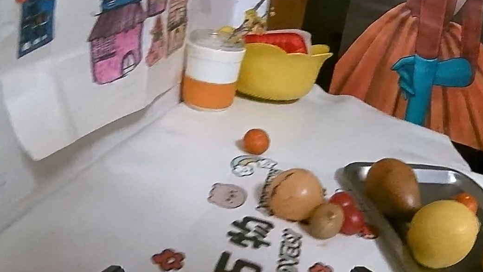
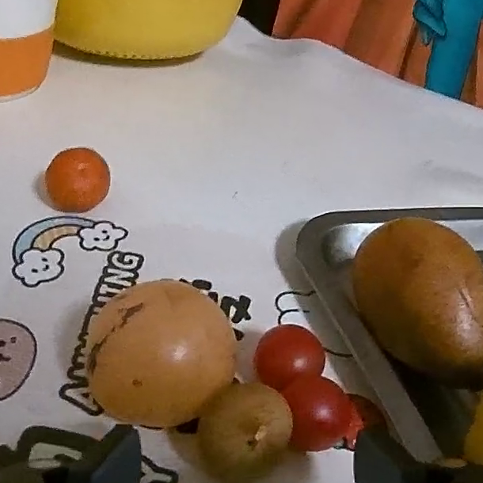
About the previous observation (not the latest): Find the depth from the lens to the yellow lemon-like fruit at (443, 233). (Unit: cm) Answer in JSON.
{"answer_cm": 23.6}

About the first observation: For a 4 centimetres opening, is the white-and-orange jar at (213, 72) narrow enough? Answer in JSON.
{"answer": false}

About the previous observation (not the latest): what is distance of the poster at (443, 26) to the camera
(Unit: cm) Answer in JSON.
{"answer_cm": 75.4}

